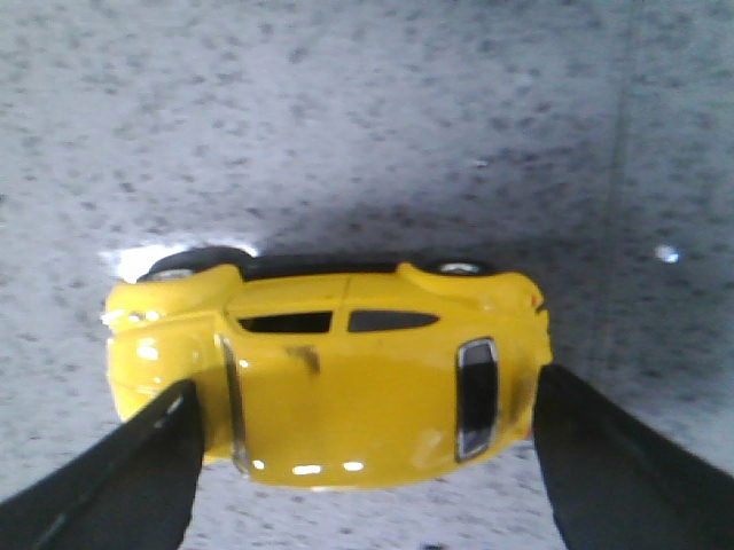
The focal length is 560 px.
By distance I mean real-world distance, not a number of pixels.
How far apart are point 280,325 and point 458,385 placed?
37 mm

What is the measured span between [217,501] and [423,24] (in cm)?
13.6

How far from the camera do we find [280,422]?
0.357 ft

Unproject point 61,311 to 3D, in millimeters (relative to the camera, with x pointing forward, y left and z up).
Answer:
(149, 79, -13)

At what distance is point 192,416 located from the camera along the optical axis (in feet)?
0.346

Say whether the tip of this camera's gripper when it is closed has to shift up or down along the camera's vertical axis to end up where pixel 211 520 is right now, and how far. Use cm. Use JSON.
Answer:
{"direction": "down", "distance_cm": 4.1}

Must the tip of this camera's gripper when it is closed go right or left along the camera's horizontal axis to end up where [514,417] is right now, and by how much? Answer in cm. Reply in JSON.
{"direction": "right", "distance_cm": 2.8}

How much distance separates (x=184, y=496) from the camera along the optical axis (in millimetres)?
102

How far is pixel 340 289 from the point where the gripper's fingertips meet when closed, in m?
0.027

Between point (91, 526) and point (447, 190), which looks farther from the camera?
point (447, 190)

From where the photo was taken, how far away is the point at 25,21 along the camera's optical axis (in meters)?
0.134

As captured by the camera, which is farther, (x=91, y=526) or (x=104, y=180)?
(x=104, y=180)

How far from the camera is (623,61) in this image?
13.0 cm

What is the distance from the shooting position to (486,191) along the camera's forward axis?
0.138m

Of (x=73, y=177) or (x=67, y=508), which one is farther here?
(x=73, y=177)

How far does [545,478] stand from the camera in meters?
0.111

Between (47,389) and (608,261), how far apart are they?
15.0 centimetres

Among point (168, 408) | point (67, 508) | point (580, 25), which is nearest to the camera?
point (67, 508)

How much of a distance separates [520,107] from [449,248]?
1.47 inches

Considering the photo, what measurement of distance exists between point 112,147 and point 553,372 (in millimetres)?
114

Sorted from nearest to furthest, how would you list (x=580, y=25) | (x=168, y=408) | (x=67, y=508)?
(x=67, y=508), (x=168, y=408), (x=580, y=25)

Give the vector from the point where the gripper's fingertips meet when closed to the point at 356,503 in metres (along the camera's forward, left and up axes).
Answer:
(0.041, 0.005, -0.035)

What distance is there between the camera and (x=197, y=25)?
5.22 inches

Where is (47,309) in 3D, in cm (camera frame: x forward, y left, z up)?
(14.9, 8.2, -1.3)

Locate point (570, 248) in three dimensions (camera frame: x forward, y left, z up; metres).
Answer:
(0.140, -0.051, 0.003)

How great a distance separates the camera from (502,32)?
0.130m

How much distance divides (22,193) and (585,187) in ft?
0.456
